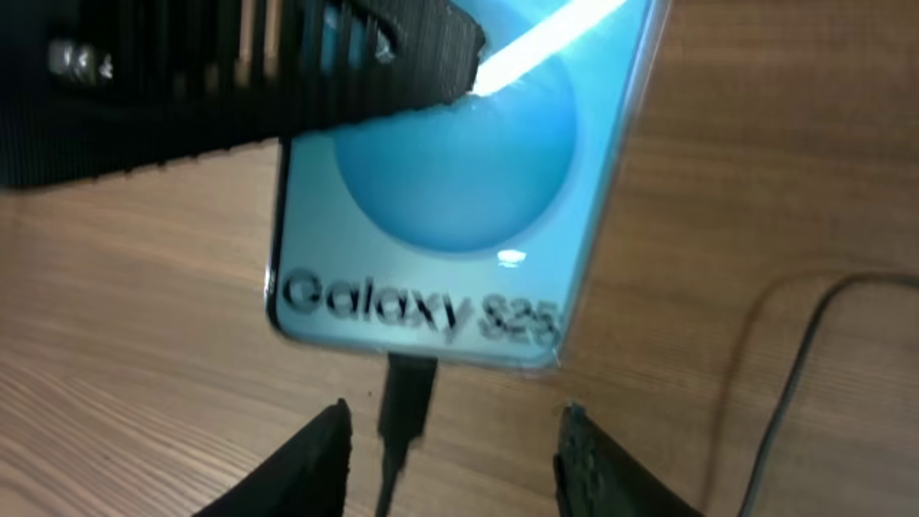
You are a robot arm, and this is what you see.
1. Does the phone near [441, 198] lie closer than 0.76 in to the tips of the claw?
No.
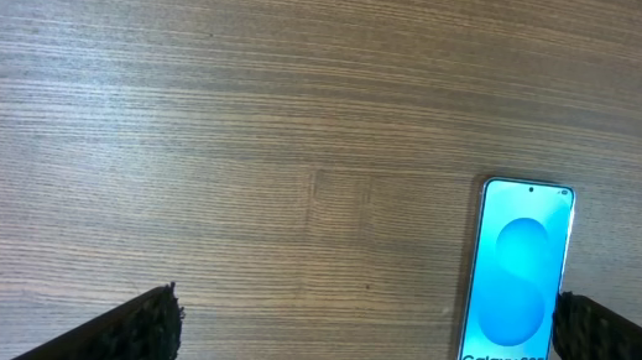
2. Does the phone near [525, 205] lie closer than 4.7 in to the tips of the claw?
No.
